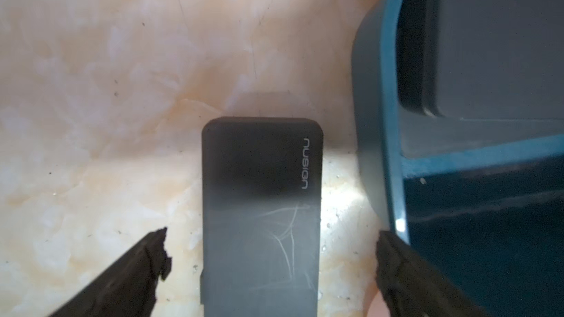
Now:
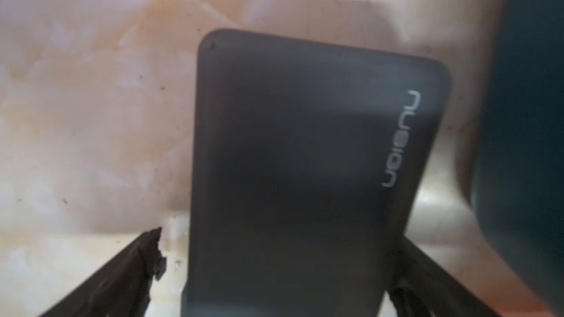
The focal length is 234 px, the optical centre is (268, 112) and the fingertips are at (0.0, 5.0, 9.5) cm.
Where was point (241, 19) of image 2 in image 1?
[222, 108]
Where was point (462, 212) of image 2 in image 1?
[370, 203]
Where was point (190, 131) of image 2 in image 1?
[199, 174]
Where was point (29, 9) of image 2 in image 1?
[105, 117]
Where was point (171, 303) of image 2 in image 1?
[192, 301]
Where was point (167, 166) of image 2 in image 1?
[185, 199]
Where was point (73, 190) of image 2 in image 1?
[125, 224]
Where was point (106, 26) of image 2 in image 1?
[148, 121]
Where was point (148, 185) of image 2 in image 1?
[173, 213]
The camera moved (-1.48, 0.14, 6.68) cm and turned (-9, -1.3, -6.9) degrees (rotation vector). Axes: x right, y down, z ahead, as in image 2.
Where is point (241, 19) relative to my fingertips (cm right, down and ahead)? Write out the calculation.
In image 1: (222, 108)
Lens distortion: small, but non-square pixels can throw off triangulation
Depth by eye ≈ 8.2 cm
Right of the camera ≈ -1.0 cm
Down from the camera ≈ -3.1 cm
From the fingertips = (right, down, depth) − fingertips = (-1.0, -3.1, 8.2) − (0.0, 5.0, 9.5) = (-1.0, -8.1, -1.3) cm
Between the fingers? no
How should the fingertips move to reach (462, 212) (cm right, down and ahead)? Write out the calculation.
In image 1: (370, 203)
Lens distortion: small
Without the rotation = (370, 203) rotated by (9, 1.3, 6.9) degrees = (362, 175)
Disparity in x = 362 − 462 = -100 px
Pixels from centre = 362 − 268 = 94 px
Depth = (focal length × move right − pixels from centre × move ahead) ÷ disparity = (234 × (-1.48) − 94 × 6.68) ÷ (-100) = (-346.32 − 627.92) ÷ (-100) = -974.24 ÷ (-100) = 9.7 cm
Right of the camera ≈ 8.1 cm
Down from the camera ≈ 3.9 cm
From the fingertips = (right, down, depth) − fingertips = (8.1, 3.9, 9.7) − (0.0, 5.0, 9.5) = (8.1, -1.1, 0.2) cm
Between the fingers? no
